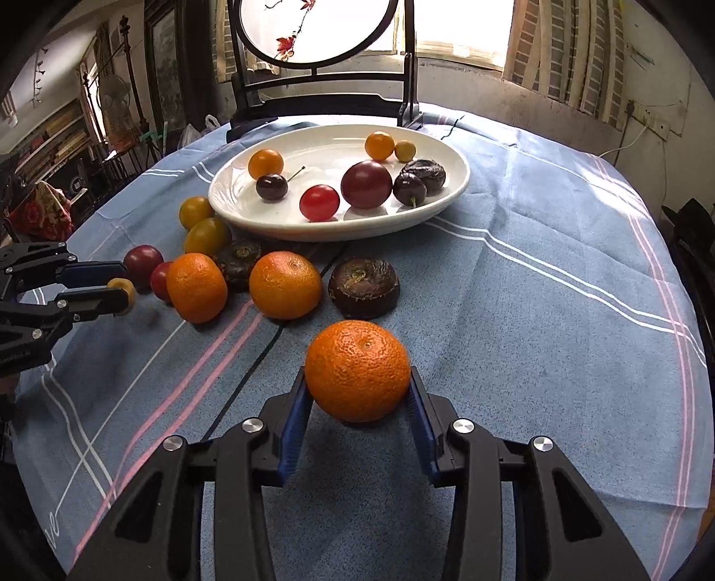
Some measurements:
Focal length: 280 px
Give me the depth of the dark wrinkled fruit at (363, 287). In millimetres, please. 150 millimetres.
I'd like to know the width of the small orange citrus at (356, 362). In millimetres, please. 42 millimetres.
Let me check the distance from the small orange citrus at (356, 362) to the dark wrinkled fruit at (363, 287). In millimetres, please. 60 millimetres.
